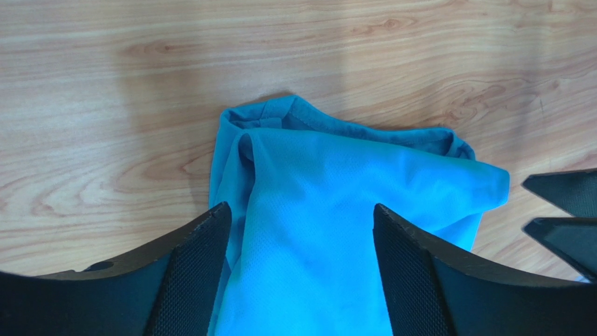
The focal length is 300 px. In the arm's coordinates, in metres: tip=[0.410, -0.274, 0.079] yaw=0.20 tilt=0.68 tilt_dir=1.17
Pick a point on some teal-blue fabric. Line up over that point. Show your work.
Teal-blue fabric: at (308, 167)
Going straight down, the gripper lands at: (287, 196)
Error right in the picture ≈ 0.014 m
Error up in the picture ≈ 0.013 m
Picture right, in the arm's axes = (cos(yaw), sin(yaw)) = (cos(0.20), sin(0.20)) = (0.980, 0.199)
Picture up, in the arm's axes = (-sin(yaw), cos(yaw)) = (-0.199, 0.980)
Move = error right * picture right + error up * picture up = 0.014 * (0.980, 0.199) + 0.013 * (-0.199, 0.980) = (0.011, 0.016) m
New position = tip + move = (0.410, -0.274) + (0.011, 0.016) = (0.421, -0.258) m
Length of the move = sqrt(0.011^2 + 0.016^2) = 0.019 m
Already lined up (within 0.02 m)? 0.019 < 0.02, so yes
